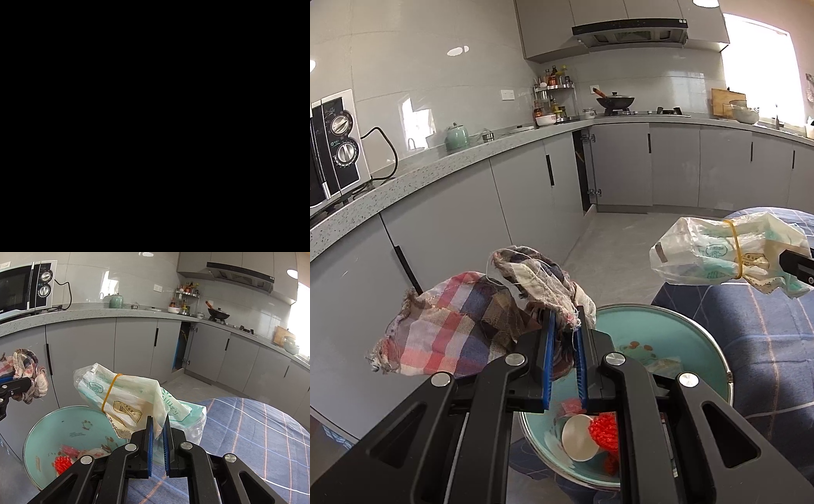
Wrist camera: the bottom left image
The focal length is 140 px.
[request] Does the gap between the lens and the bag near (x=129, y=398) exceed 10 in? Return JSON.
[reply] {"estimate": false}
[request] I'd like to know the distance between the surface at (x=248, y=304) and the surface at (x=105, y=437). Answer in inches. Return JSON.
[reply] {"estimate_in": 92.1}
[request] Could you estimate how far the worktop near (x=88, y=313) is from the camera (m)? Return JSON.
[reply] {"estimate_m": 0.556}
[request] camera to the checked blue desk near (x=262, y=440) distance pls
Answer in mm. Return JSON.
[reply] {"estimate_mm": 252}
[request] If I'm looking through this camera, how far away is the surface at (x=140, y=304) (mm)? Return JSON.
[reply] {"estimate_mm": 1559}
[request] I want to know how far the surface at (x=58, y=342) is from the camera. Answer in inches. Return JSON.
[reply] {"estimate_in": 20.2}
